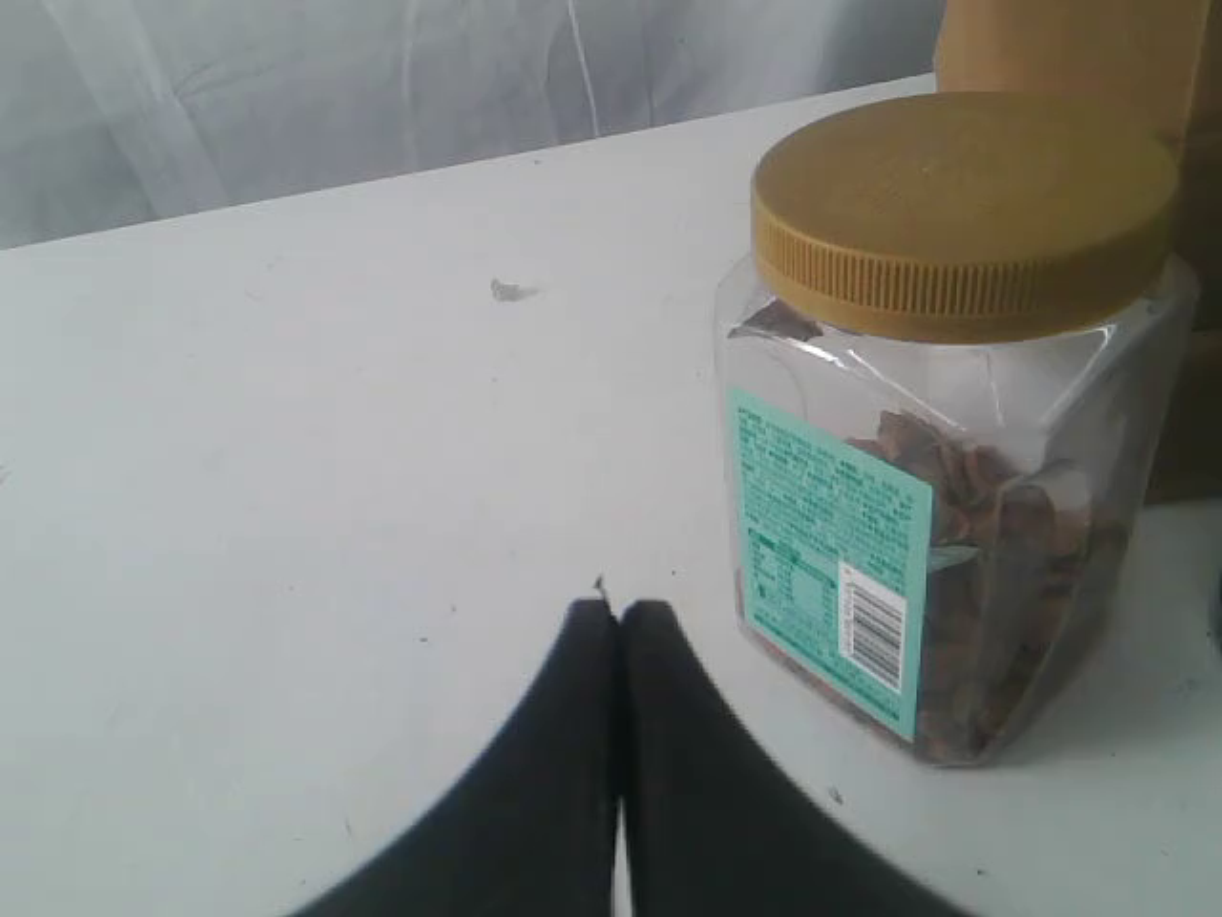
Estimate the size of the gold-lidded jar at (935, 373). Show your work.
Physical size ≈ 17.1 cm
Opposite edges: (846, 705), (1011, 94)
Size in the image = sqrt((1011 - 846)^2 + (705 - 94)^2) = 633 px
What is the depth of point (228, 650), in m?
0.34
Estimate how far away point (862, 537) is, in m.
0.23
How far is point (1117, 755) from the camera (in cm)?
26.5
